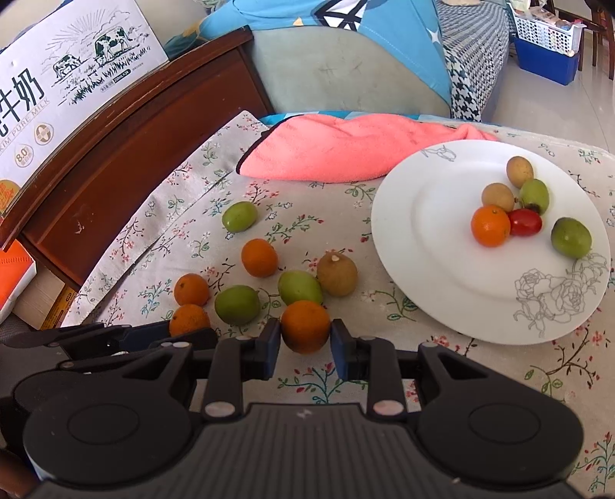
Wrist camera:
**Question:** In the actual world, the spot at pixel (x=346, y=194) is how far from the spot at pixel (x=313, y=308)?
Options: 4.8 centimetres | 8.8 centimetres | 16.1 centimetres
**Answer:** 16.1 centimetres

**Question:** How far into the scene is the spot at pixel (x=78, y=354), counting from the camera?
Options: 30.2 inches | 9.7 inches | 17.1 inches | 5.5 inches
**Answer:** 5.5 inches

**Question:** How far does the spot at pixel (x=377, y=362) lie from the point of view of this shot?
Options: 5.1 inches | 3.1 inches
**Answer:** 3.1 inches

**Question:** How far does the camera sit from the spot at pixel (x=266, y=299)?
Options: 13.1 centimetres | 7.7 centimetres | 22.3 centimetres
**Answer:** 22.3 centimetres

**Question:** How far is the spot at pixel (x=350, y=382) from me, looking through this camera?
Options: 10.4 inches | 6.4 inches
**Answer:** 6.4 inches

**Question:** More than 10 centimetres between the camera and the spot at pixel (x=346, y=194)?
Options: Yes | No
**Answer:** Yes

